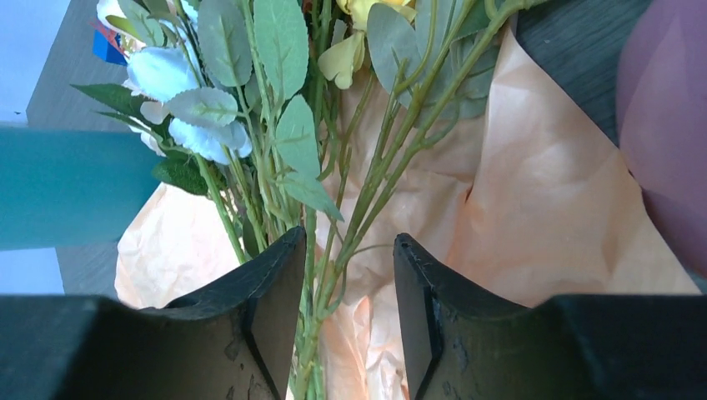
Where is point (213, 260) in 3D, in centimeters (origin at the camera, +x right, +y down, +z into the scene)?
(-11.5, 4.8, 29.1)

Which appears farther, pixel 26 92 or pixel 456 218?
pixel 26 92

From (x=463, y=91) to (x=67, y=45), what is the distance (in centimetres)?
54.9

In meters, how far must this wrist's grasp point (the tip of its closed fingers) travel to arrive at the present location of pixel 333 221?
0.039

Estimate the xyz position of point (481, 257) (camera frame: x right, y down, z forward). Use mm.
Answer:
(56, 25, 159)

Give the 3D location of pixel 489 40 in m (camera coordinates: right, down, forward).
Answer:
(0.050, -0.060, 0.133)

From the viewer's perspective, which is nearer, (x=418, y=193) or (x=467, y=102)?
(x=467, y=102)

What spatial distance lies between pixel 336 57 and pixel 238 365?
14.4 centimetres

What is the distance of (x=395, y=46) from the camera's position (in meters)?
0.152

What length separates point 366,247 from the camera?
0.197 metres

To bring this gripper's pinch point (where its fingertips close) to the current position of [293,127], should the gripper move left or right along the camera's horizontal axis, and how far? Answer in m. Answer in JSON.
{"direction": "left", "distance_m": 0.022}

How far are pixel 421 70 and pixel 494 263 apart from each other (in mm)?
88

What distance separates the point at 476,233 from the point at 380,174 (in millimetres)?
50

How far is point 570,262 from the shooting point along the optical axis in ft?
0.478

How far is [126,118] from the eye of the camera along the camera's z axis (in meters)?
0.239

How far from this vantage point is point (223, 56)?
160 mm

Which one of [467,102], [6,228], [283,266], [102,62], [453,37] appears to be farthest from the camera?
[102,62]

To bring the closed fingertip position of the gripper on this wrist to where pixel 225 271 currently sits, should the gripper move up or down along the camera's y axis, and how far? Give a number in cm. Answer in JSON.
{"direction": "down", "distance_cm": 3.8}

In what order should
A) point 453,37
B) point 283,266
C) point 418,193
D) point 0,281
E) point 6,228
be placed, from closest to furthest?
point 283,266
point 453,37
point 418,193
point 6,228
point 0,281

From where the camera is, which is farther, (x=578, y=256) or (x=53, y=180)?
(x=53, y=180)

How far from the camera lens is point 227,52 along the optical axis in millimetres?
160

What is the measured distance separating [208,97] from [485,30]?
0.399 feet

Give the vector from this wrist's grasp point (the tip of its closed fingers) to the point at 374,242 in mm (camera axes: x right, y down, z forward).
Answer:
(13, 6, 46)

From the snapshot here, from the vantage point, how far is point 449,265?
0.164m

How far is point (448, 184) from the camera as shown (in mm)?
166

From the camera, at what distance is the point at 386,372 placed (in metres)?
0.182

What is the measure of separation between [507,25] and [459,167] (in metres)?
0.060
